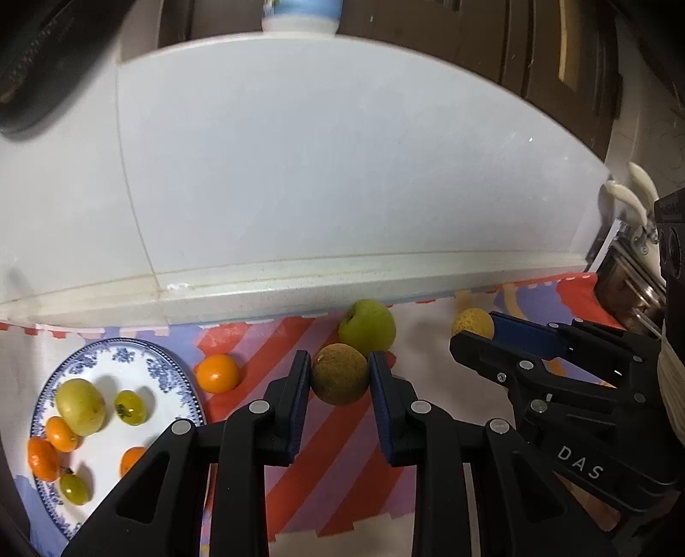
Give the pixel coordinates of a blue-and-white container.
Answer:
(299,13)

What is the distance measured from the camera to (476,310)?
14.3cm

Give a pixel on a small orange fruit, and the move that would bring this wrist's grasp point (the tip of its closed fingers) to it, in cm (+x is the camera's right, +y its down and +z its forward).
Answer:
(217, 372), offset (-9.2, 2.7, 4.8)

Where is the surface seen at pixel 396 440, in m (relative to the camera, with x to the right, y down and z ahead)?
(0.017, 0.045, 0.070)

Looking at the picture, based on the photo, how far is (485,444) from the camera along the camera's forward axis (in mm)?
60

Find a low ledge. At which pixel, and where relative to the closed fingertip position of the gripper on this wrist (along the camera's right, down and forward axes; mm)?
(299, 287), offset (-35, -38, 102)

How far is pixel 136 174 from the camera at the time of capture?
0.137 metres

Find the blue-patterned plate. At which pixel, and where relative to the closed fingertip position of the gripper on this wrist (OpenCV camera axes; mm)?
[169,368], offset (-144, 31, 53)

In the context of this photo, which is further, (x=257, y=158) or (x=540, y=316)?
(x=540, y=316)

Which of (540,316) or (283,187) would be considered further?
(540,316)

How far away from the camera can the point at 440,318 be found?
26.7 cm

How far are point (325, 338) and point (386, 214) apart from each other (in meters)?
0.124

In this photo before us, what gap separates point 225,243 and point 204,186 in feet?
0.173

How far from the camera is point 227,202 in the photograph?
6.98 inches

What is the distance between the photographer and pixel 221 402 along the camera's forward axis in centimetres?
18.2

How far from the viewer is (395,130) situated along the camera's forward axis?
168mm

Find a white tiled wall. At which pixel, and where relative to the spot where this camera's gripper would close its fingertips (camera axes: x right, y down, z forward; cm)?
[342,171], offset (0.3, -12.5, 5.4)

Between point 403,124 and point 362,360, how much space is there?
169mm

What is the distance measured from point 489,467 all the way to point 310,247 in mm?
205

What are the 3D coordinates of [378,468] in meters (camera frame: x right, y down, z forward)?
(0.028, 0.127, 0.157)

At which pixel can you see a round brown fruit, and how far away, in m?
(340, 368), 0.110 m

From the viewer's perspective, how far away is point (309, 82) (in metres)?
0.132

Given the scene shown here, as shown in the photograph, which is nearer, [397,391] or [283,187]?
[397,391]
